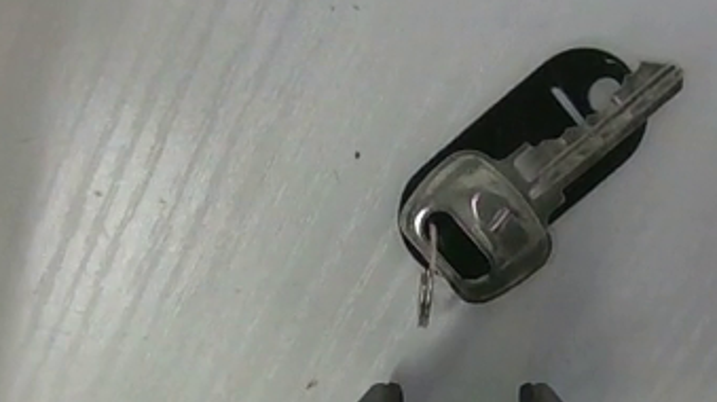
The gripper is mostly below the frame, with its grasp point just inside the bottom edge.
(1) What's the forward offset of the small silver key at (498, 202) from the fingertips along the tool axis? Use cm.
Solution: 2.2
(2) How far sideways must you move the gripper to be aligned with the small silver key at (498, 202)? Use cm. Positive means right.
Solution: +0.6
